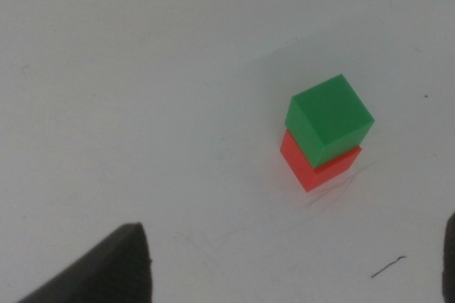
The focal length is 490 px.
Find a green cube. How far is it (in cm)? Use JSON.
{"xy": [329, 120], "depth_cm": 37.9}
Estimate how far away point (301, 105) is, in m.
0.38
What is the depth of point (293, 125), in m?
0.41
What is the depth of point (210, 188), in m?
0.46
